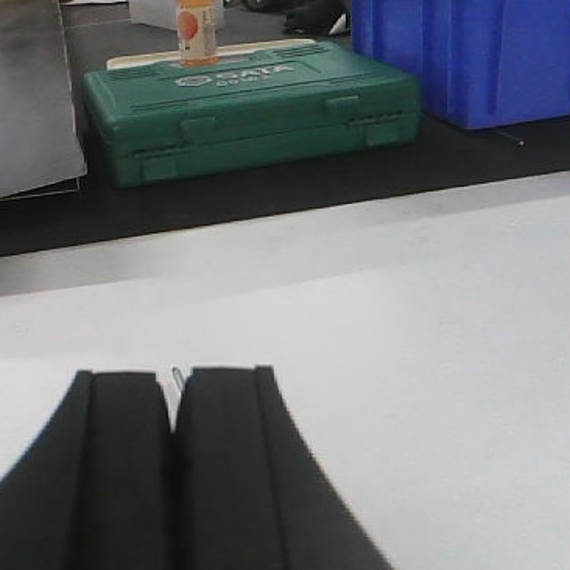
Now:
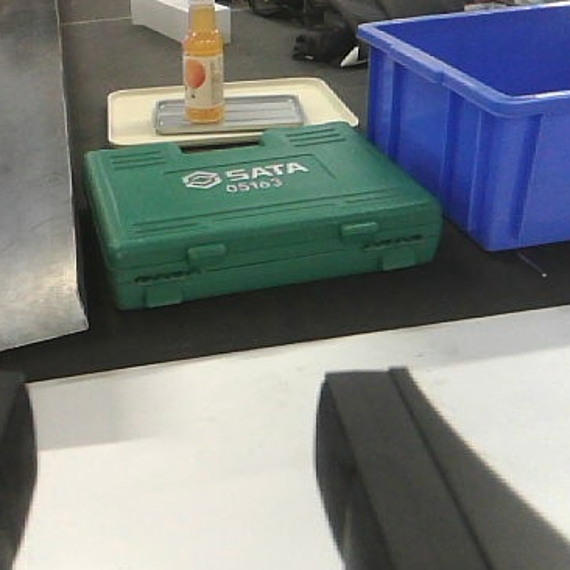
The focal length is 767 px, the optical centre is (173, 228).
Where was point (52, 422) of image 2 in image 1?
[54, 274]
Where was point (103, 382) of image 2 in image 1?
[104, 246]
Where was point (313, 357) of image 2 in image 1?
[304, 220]
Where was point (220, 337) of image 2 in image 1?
[215, 208]
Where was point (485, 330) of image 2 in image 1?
[467, 193]
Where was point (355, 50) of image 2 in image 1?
[342, 18]
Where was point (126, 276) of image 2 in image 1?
[123, 149]
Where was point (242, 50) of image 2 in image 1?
[234, 32]
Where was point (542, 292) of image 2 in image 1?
[522, 161]
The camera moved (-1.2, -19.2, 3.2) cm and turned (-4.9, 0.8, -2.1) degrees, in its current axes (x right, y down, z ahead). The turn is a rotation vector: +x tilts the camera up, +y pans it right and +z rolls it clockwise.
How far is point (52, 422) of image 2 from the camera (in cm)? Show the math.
Same point in image 1: (54, 274)
Lens distortion: small
Corrected for the turn = (54, 274) rotated by (4.9, -0.8, 2.1) degrees = (43, 204)
Shift in y = 204 - 422 = -218 px
Pixels from centre = 204 - 228 = -24 px
Depth = (focal length × move down - pixels from centre × move ahead) / shift = (767 × (-19.2) - (-24) × 3.2) / (-218) = (-14726.4 - (-76.8)) / (-218) = -14649.6 / (-218) = 67.2 cm
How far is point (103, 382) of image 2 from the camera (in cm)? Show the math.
Same point in image 1: (104, 246)
Lens distortion: small
Corrected for the turn = (104, 246) rotated by (4.9, -0.8, 2.1) degrees = (94, 178)
Shift in y = 178 - 382 = -204 px
Pixels from centre = 178 - 228 = -50 px
Depth = (focal length × move down - pixels from centre × move ahead) / shift = (767 × (-19.2) - (-50) × 3.2) / (-204) = (-14726.4 - (-160)) / (-204) = -14566.4 / (-204) = 71.4 cm
